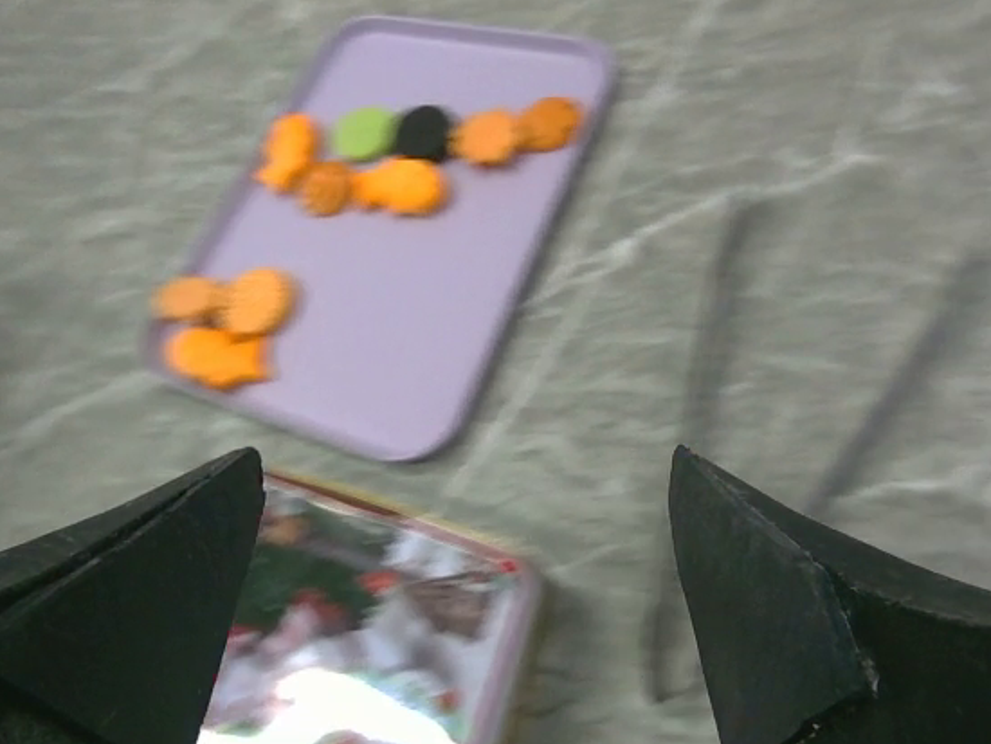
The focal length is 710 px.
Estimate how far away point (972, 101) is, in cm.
39.6
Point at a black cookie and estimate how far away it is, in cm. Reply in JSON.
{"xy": [426, 125], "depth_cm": 45.8}
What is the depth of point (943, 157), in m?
0.39
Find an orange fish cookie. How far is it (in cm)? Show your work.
Location: (262, 296)
Opposite edges: (224, 303), (294, 303)
Size in the image = 294 − 224 = 70 px
Real size ≈ 4.5 cm
Distance from the camera = focal length × real size / size in the image = 710 × 4.5 / 70 = 45.6 cm
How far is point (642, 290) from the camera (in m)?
0.39
